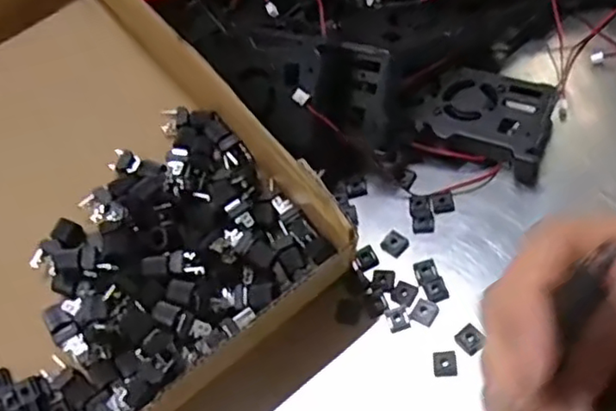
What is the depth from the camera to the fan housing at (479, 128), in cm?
40.6
